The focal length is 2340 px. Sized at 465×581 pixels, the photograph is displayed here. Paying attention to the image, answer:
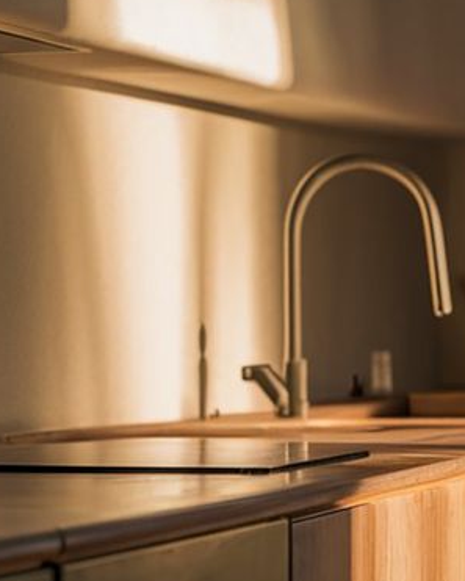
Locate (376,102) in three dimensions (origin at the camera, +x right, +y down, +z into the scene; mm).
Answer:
(239, -311, 3897)

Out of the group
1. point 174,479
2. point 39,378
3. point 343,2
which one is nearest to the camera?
point 174,479

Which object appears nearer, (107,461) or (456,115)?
(107,461)

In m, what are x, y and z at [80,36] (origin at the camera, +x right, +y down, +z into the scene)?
(-0.18, -0.30, 2.80)

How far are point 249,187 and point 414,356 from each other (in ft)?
3.01

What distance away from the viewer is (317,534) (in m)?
2.09

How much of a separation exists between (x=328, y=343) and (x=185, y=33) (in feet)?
4.21

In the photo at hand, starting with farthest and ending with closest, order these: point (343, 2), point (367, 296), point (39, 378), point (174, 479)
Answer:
1. point (367, 296)
2. point (343, 2)
3. point (39, 378)
4. point (174, 479)

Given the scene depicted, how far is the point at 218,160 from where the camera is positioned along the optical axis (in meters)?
3.84

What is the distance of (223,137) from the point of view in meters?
3.87

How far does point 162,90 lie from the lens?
141 inches

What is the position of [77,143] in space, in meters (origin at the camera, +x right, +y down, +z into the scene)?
(-0.22, -0.21, 3.31)

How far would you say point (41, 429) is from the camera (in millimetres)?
3140

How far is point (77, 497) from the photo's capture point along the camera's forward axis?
1.91 m

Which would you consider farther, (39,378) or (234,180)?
(234,180)

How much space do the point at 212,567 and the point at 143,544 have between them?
0.44ft

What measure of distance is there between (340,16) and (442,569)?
4.82 feet

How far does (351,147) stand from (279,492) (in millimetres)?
2525

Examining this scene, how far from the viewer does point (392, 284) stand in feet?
15.3

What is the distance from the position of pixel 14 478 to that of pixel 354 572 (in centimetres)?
33

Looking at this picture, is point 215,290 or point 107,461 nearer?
point 107,461

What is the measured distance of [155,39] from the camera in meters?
3.02

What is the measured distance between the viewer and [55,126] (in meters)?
3.24
